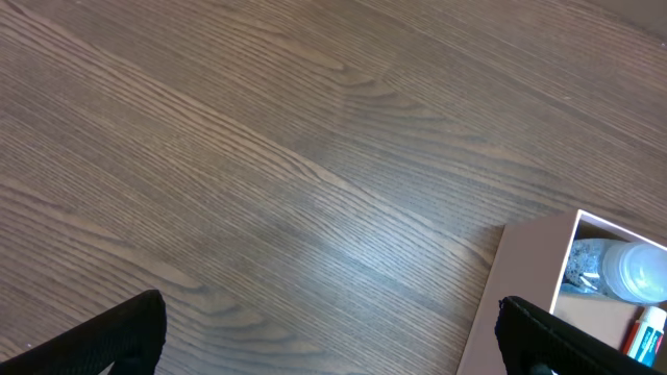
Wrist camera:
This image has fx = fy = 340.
i need the depth for the bottle at pixel x=615, y=269
[A] 17.3 inches
[B] 9.5 inches
Answer:
[B]
What's the left-right separation from the fingertips to the bottle at pixel x=615, y=269?
[A] 8.0 inches left
[B] 8.0 inches right
Answer:
[B]
